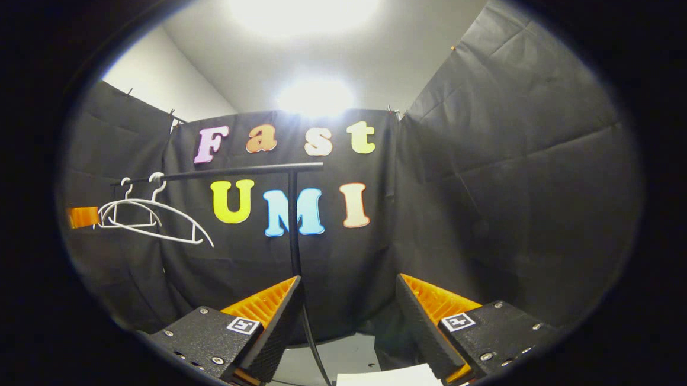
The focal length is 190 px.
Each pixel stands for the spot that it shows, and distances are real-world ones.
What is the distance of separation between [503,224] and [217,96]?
12.101 ft

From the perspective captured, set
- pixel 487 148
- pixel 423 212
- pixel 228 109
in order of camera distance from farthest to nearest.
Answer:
pixel 228 109, pixel 423 212, pixel 487 148

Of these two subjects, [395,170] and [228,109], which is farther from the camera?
[228,109]

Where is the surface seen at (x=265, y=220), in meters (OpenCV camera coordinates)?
(-0.483, 0.192, 1.089)

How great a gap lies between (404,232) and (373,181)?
43.6 cm

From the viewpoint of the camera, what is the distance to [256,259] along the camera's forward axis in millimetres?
1016

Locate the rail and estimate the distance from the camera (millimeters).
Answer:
[228, 171], 334 millimeters

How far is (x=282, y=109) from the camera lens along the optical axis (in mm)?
1301

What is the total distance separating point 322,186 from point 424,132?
70.6cm

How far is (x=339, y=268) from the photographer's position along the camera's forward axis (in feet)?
3.596

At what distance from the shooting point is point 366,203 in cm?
119.7

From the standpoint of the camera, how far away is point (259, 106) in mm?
2924

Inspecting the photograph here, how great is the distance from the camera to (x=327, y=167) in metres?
1.220

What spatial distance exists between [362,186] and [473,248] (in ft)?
2.711

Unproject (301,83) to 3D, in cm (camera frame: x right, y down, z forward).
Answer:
(-65.1, -189.8, 240.5)

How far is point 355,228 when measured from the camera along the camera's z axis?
115.8 centimetres

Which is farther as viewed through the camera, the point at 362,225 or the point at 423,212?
the point at 362,225

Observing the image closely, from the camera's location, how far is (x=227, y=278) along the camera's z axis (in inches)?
36.79
